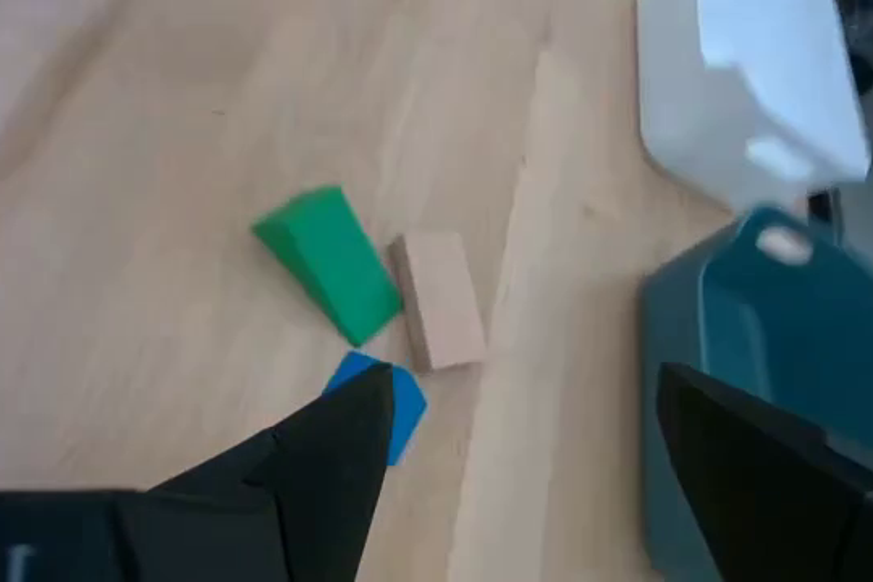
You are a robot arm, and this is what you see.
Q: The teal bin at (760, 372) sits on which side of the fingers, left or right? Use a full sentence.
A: The side of the gripper that the teal bin at (760, 372) is on is the right.
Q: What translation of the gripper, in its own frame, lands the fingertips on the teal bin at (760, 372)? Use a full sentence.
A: Using the gripper's own axes, the move from the fingertips to the teal bin at (760, 372) is 0.180 m right, 0.116 m down and 0.211 m forward.
